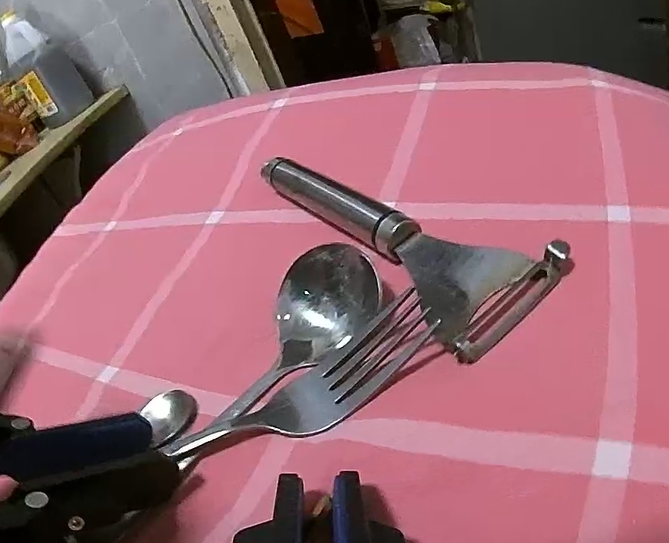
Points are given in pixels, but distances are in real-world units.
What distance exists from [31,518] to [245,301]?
0.129m

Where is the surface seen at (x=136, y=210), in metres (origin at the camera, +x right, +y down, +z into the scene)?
(-0.135, -0.046, 0.305)

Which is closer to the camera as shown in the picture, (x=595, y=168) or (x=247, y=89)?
(x=595, y=168)

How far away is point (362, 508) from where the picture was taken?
0.300 ft

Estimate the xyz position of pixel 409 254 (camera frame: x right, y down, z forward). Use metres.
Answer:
(0.028, -0.007, 0.178)

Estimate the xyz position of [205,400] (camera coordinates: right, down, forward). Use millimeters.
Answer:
(-49, 48, 168)

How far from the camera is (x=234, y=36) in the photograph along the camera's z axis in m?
0.676

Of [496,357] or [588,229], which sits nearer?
[496,357]

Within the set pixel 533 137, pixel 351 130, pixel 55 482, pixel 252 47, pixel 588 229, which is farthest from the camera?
pixel 252 47

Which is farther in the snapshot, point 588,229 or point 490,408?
point 588,229

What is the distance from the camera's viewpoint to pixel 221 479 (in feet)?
0.454

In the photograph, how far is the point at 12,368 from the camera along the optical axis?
0.759ft

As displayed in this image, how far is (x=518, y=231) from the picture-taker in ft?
0.568

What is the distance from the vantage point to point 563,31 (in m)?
0.822

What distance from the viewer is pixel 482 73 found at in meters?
0.265

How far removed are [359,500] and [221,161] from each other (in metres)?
0.251

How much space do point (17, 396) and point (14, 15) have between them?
76.3 centimetres

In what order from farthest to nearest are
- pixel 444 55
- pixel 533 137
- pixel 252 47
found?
pixel 444 55, pixel 252 47, pixel 533 137

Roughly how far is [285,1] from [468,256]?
1.394 m

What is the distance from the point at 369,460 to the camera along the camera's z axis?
12.5cm

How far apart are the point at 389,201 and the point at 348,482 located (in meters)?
0.138

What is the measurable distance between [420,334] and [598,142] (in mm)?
134

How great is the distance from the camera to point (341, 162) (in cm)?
24.7
